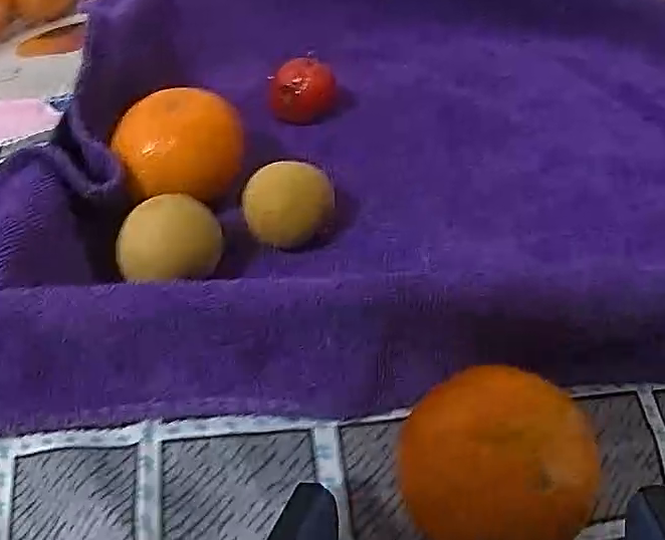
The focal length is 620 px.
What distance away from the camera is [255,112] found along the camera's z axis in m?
0.227

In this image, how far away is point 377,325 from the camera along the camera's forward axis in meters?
0.127

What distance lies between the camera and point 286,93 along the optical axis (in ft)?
0.702

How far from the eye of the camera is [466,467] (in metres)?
0.105

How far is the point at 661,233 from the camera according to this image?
185 mm

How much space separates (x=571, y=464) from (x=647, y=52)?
25.1cm

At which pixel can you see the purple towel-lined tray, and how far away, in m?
[453, 336], 0.129 m

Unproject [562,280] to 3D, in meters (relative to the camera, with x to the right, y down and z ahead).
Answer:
(0.049, 0.002, 0.127)

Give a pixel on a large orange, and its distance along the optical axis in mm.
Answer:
[500,464], 104 mm

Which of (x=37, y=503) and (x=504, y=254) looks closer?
(x=37, y=503)

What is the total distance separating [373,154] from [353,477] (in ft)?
0.377

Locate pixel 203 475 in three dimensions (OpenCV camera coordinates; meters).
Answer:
(-0.031, 0.045, 0.132)

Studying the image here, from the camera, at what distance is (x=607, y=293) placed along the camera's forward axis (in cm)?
12.6

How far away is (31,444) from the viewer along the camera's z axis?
0.138 meters

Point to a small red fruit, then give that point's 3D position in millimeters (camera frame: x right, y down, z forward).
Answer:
[302, 90], at (-12, -63, 212)

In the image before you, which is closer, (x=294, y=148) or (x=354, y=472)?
(x=354, y=472)

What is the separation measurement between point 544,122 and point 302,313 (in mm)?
151

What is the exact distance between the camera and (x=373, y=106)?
22.9cm

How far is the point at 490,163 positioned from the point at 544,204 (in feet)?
0.083

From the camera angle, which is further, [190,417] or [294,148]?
[294,148]
